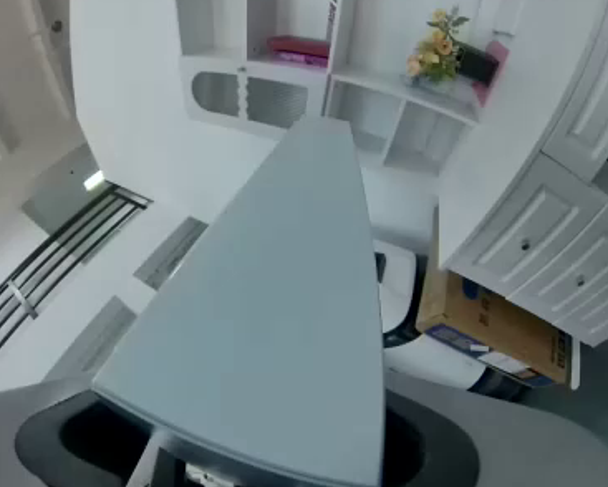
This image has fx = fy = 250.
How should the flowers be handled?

Gently, without crushing the petals.

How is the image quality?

The image is somewhat soft and slightly blurry, with wide-angle distortion.

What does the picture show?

A wide, tilted view of a room with white shelves and drawers, a vase of flowers, a cardboard box and a large pale tapered panel in the foreground.

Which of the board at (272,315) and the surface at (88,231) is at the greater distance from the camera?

surface at (88,231)

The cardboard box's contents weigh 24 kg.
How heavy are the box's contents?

The box's contents weigh 24 kg.

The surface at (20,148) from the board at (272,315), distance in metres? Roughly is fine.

6.0

